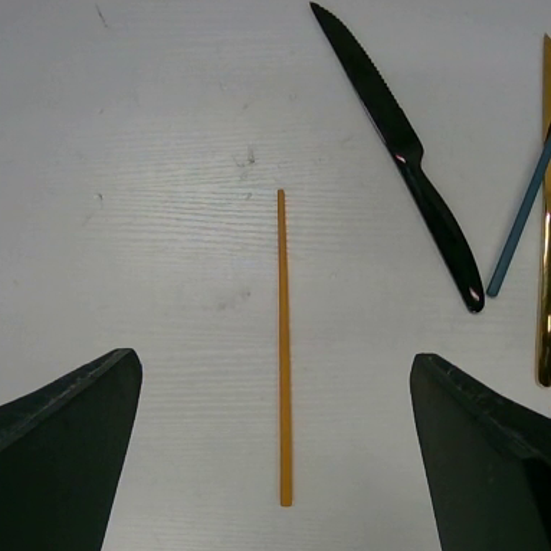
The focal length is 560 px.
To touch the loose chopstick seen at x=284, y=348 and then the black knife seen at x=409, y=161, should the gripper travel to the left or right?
right
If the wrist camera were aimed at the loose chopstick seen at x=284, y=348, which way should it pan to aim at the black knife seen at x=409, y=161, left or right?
right
